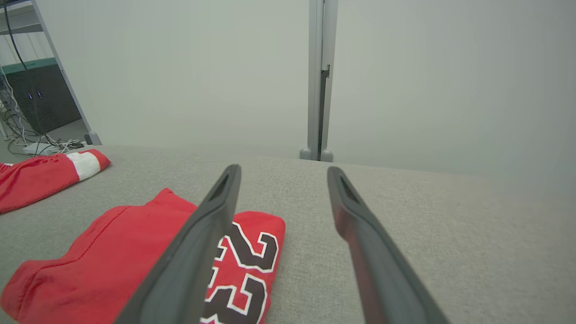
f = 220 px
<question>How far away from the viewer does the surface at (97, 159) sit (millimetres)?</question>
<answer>409</answer>
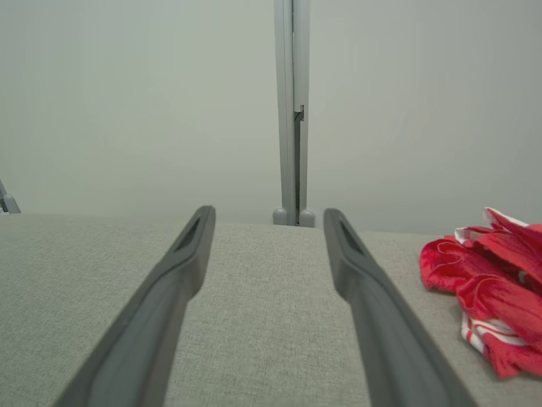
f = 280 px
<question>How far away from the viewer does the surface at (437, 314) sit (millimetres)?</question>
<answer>252</answer>
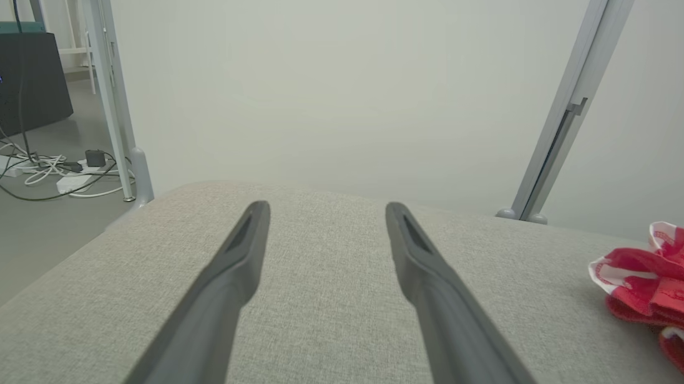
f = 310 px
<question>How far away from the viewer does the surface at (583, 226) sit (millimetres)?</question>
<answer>692</answer>
